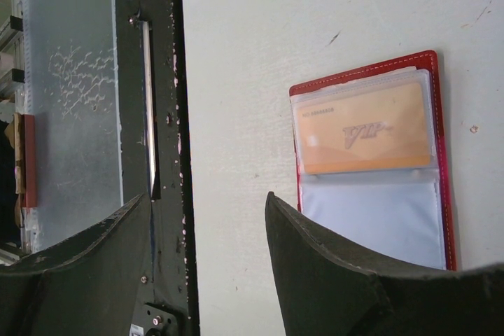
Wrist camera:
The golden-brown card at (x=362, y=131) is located 0.14m from the end effector's fingertips.
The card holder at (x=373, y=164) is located 0.14m from the end effector's fingertips.
